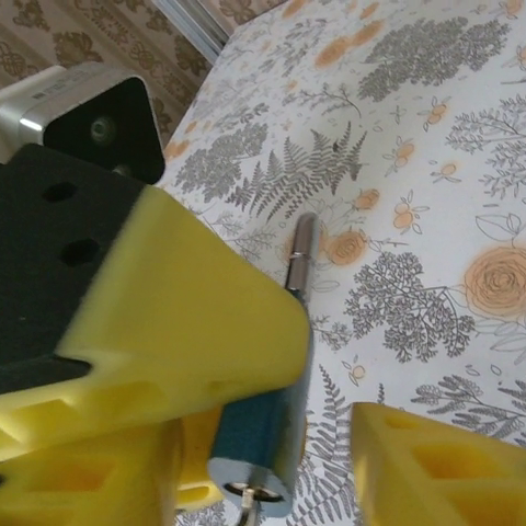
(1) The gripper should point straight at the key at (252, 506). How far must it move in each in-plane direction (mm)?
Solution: 3 to the left and 1 down
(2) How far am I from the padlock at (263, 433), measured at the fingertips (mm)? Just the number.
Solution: 26
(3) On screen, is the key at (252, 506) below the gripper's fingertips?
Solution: yes
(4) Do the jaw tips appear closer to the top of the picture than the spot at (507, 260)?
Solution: no
